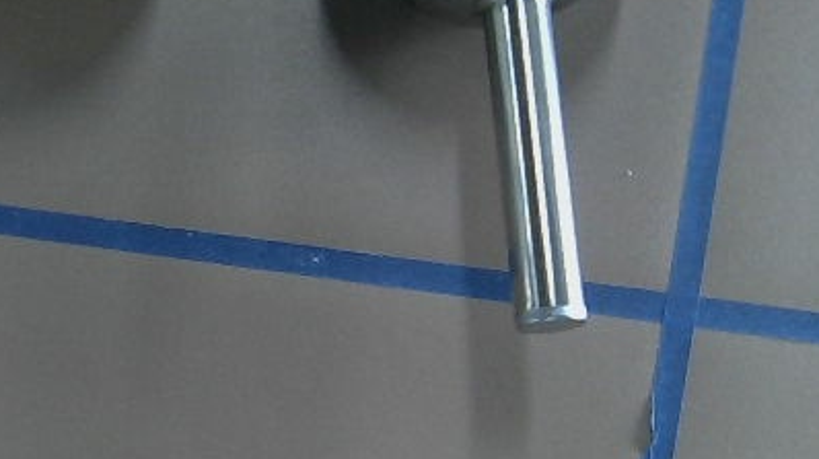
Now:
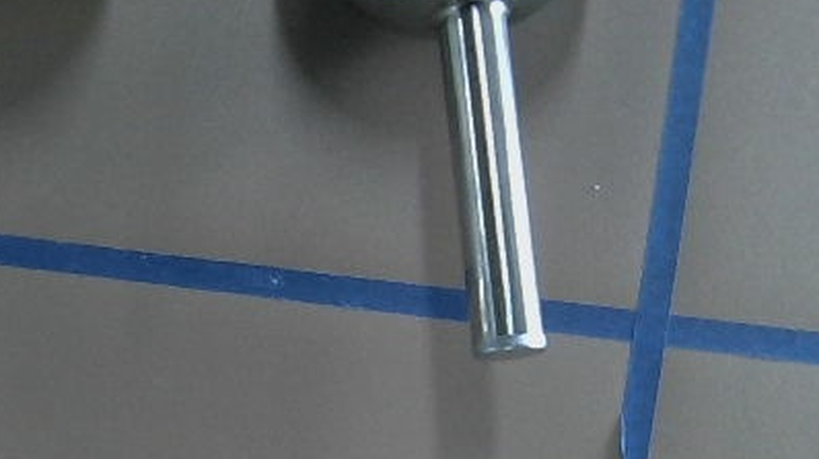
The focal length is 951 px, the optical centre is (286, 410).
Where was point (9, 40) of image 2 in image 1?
[61, 23]
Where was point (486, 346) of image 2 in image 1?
[529, 317]
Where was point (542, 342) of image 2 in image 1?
[583, 314]
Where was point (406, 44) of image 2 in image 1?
[449, 30]
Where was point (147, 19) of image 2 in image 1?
[196, 5]
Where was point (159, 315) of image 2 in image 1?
[203, 292]
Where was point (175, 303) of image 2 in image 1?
[219, 280]
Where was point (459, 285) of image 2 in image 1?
[497, 263]
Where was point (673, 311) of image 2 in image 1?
[703, 294]
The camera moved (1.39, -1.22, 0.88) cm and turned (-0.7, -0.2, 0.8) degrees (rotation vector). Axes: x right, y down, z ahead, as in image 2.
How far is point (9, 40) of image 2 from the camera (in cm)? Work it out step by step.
In image 1: (61, 23)
Lens distortion: small
Corrected for the turn = (61, 23) rotated by (0.7, 0.2, -0.8) degrees = (58, 13)
Disparity in x = 58 − 9 = 49 px
Pixels from centre = 58 − 286 = -228 px
Depth = (focal length × move right − pixels from centre × move ahead) / disparity = (951 × 1.39 − (-228) × 0.88) / 49 = (1321.89 − (-200.64)) / 49 = 1522.53 / 49 = 31.1 cm
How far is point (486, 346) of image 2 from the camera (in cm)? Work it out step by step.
In image 1: (529, 317)
Lens distortion: small
Corrected for the turn = (529, 317) rotated by (0.7, 0.2, -0.8) degrees = (531, 302)
Disparity in x = 531 − 486 = 45 px
Pixels from centre = 531 − 286 = 245 px
Depth = (focal length × move right − pixels from centre × move ahead) / disparity = (951 × 1.39 − 245 × 0.88) / 45 = (1321.89 − 215.6) / 45 = 1106.29 / 45 = 24.6 cm
